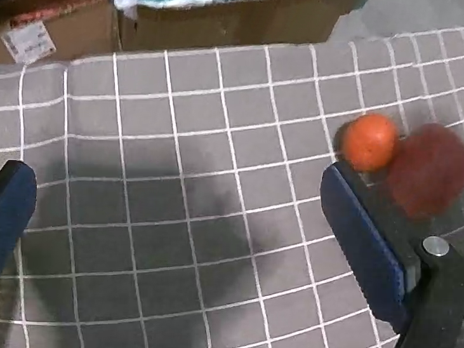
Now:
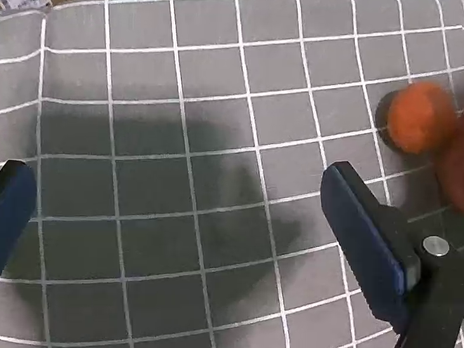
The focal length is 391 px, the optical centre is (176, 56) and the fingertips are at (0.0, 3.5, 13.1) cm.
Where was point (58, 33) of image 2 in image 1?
[77, 83]
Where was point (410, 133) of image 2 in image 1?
[363, 155]
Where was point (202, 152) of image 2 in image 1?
[192, 174]
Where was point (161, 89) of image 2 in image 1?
[160, 127]
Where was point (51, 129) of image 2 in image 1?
[75, 158]
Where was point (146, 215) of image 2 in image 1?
[150, 223]
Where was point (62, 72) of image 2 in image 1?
[82, 114]
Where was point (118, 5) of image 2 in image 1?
[124, 61]
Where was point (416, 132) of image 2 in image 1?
[368, 155]
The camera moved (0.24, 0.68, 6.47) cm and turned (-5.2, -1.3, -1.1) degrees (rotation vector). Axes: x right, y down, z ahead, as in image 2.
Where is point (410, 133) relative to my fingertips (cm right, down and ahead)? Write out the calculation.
Match in image 1: (363, 155)
Lens distortion: too large to triangulate
Depth ≈ 20.0 cm
Right of the camera ≈ 14.0 cm
Down from the camera ≈ 4.6 cm
From the fingertips = (right, down, depth) − fingertips = (14.0, 4.6, 20.0) − (0.0, 3.5, 13.1) = (14.0, 1.1, 6.9) cm
If I closed now, would that point be between the fingertips? no
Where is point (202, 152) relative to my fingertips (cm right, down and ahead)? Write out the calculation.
Match in image 1: (192, 174)
Lens distortion: too large to triangulate
Depth ≈ 21.3 cm
Right of the camera = (x − centre x) × depth ÷ focal length = (202 − 176) × 21.3 ÷ 391 = 1.4 cm
Down from the camera = (y − centre y) × depth ÷ focal length = (152 − 56) × 21.3 ÷ 391 = 5.2 cm
From the fingertips = (right, down, depth) − fingertips = (1.4, 5.2, 21.3) − (0.0, 3.5, 13.1) = (1.4, 1.7, 8.2) cm
If I closed now, would that point be between the fingertips? no
